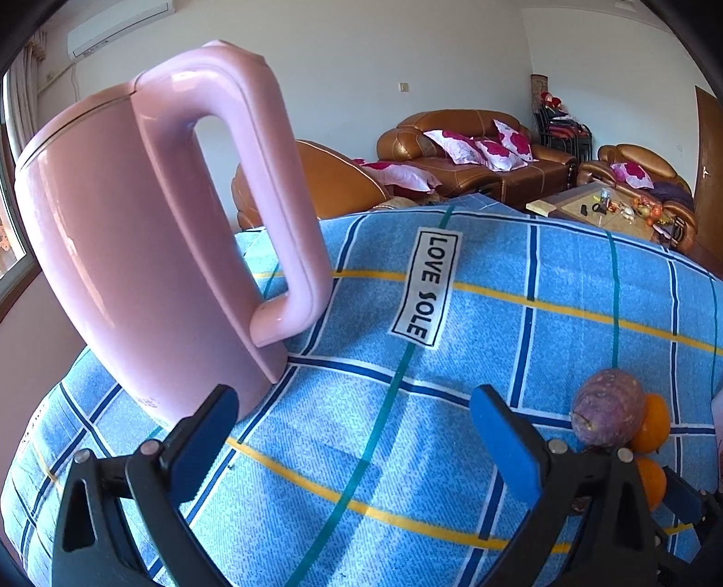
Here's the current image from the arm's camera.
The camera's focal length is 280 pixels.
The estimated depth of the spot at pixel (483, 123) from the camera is 218.2 centimetres.
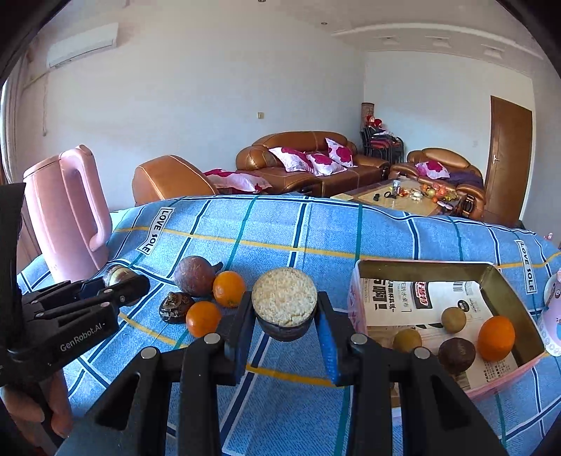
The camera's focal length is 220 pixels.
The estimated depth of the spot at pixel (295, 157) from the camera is 209.6 centimetres.
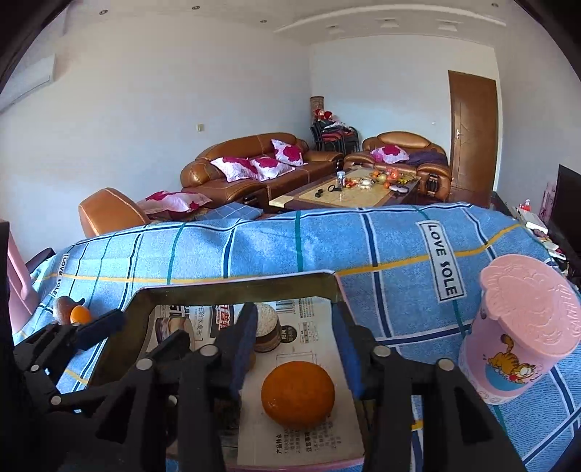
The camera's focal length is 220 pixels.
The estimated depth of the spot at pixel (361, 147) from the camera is 359.4 centimetres.
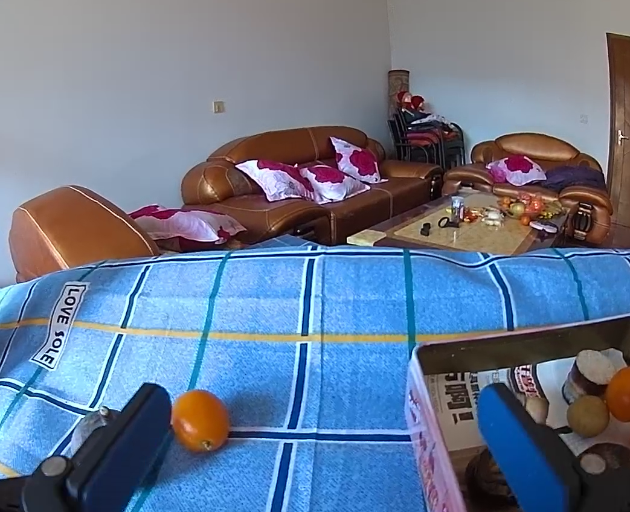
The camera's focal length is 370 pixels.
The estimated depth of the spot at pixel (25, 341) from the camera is 27.7 centimetres.
